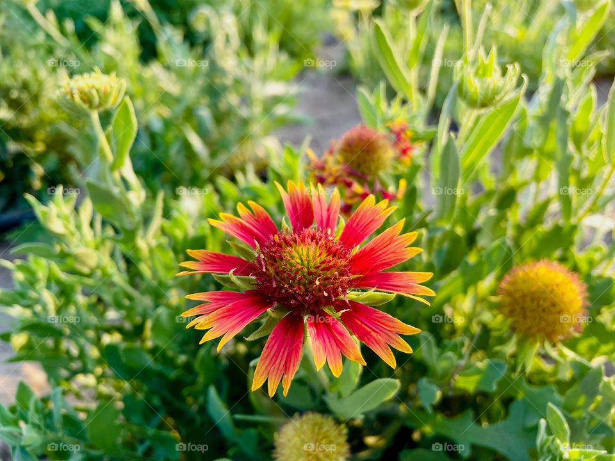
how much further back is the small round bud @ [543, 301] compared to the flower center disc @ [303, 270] Roughly 3.4 centimeters.
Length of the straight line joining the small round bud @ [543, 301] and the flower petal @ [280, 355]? My estimate is 9.1 centimeters.
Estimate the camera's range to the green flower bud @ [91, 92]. The camera is 20.7 centimeters from the green flower bud @ [91, 92].
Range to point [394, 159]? The camera is 23.6 centimeters from point [394, 159].
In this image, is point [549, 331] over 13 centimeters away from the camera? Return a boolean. True
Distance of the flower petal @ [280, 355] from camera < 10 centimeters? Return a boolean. False
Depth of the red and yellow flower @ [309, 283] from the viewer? The red and yellow flower @ [309, 283] sits about 17.5 centimeters away.
